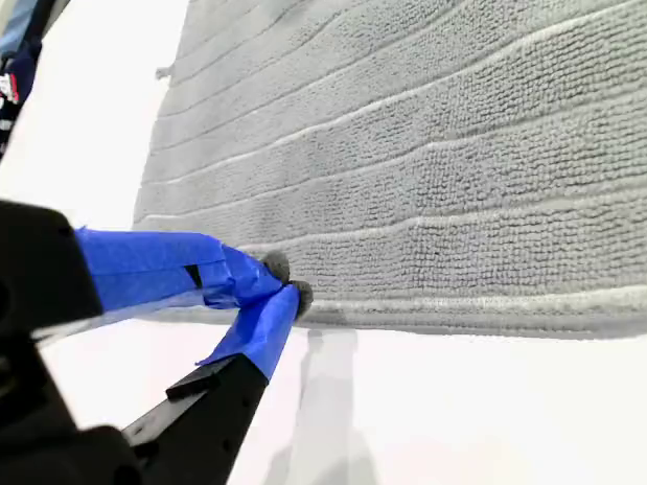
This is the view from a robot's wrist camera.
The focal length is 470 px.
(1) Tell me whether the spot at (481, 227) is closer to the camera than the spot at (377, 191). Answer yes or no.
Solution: yes
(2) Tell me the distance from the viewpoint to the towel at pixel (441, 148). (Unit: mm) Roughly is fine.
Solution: 143 mm
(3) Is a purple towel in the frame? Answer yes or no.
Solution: no
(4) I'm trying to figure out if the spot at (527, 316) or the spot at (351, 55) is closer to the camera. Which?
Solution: the spot at (527, 316)
